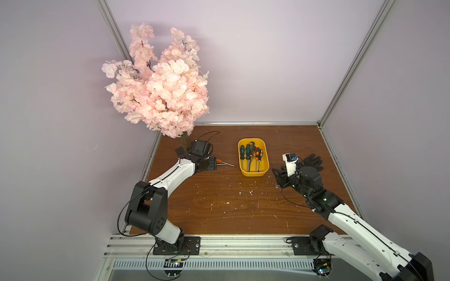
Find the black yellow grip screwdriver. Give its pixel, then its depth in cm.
(260, 151), 104.1 cm
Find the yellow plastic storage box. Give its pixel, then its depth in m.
(262, 168), 0.995 m
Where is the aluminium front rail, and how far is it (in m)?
(225, 247), 0.762 m
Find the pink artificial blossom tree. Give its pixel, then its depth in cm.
(166, 93), 59.1 cm
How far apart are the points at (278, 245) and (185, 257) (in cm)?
41.1
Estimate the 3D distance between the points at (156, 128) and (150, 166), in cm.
42.5
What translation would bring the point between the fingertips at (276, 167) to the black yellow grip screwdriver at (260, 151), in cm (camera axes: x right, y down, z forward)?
-2.6, -5.4, 25.5
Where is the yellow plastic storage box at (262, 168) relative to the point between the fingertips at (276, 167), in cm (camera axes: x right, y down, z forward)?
-2.8, 4.1, 20.9
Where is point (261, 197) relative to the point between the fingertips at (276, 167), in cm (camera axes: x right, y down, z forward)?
-5.2, 17.3, 10.6
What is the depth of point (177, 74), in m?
0.528
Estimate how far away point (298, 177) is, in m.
0.670
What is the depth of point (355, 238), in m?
0.483
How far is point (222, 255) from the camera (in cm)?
73.7
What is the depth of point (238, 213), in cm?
84.1
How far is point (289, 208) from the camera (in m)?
0.855
